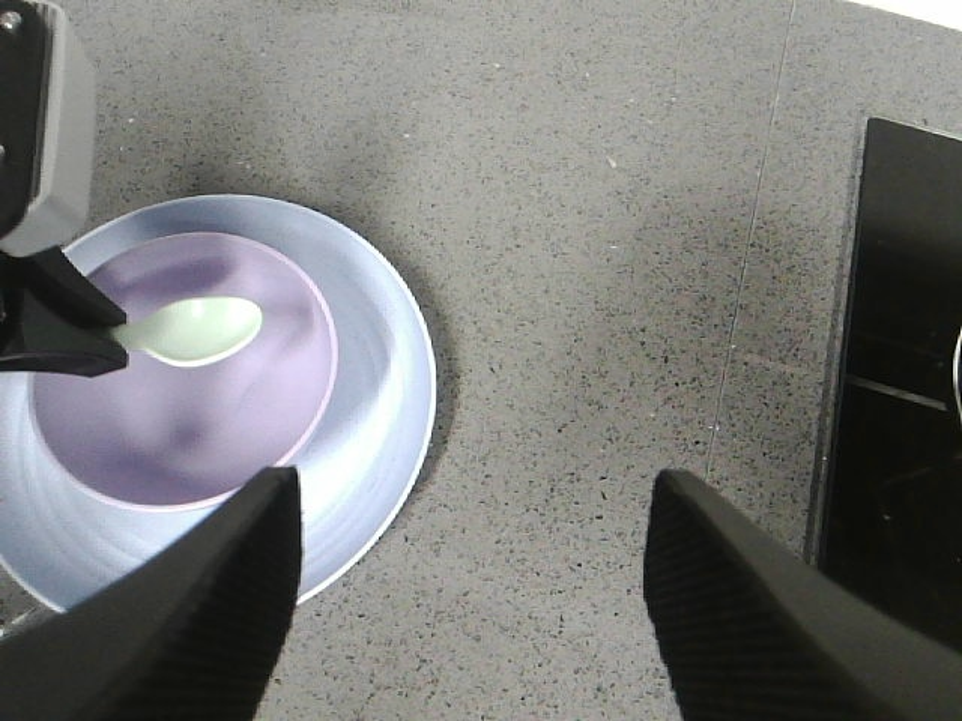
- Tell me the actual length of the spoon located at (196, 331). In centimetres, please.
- about 5.5 cm
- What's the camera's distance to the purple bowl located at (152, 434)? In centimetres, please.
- about 37.0 cm
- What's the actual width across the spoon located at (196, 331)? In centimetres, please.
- about 3.3 cm
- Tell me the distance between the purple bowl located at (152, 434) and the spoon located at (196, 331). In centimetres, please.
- about 6.7 cm
